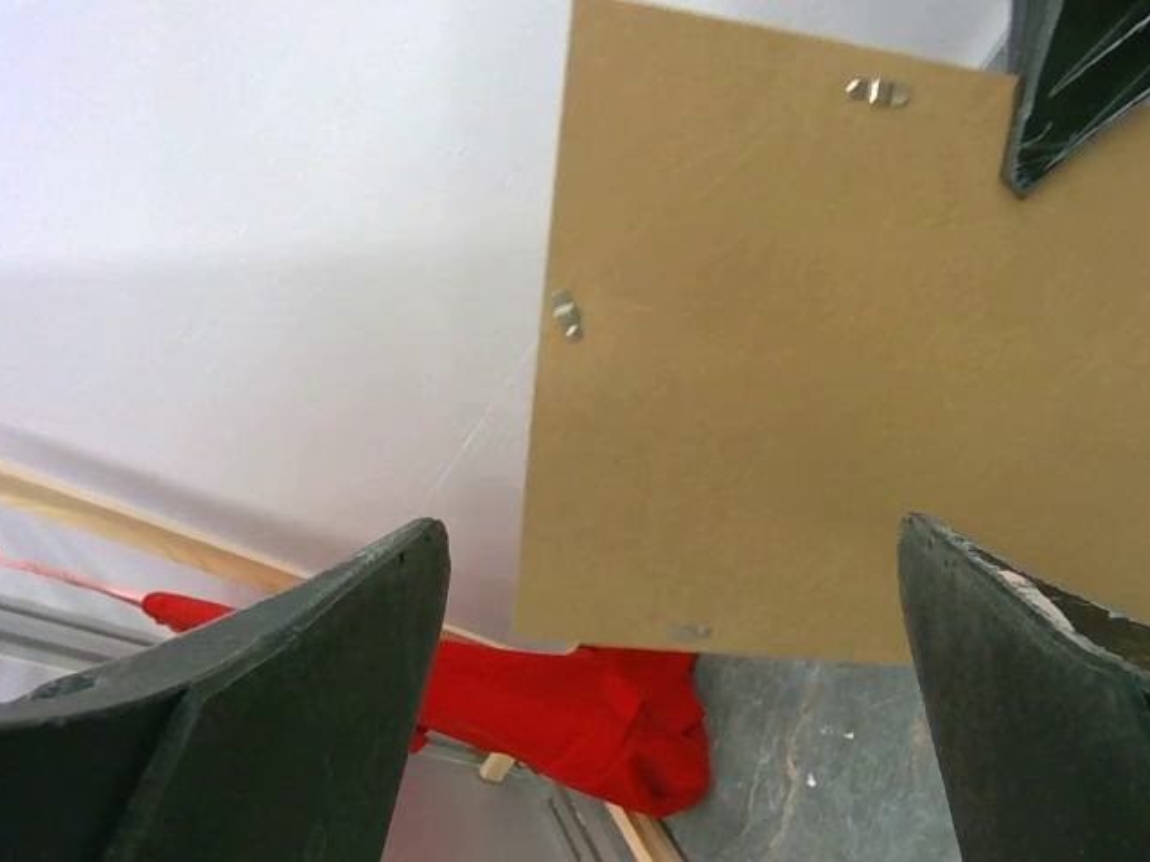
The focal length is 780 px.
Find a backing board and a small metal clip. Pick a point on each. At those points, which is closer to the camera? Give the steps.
Backing board: at (1071, 369), depth ~ 35.2 cm
Small metal clip: at (886, 94), depth ~ 28.7 cm
Comparison: 28.7 < 35.2
Closer: small metal clip
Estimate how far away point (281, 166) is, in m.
0.589
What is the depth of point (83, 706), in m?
0.062
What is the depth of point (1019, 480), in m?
0.379
